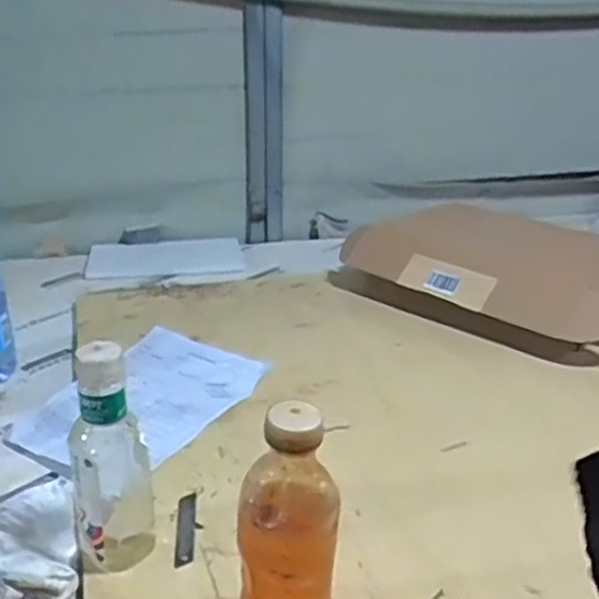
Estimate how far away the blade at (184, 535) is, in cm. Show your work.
Endpoints: (188, 494), (183, 565)
Actual size ≈ 6.9 cm
Size in the image = √((188 - 183)² + (565 - 494)²) = 71 px
Focal length ≈ 740 px
Depth = focal length · actual size / size in the image = 740 · 6.9 / 71 = 71.9 cm
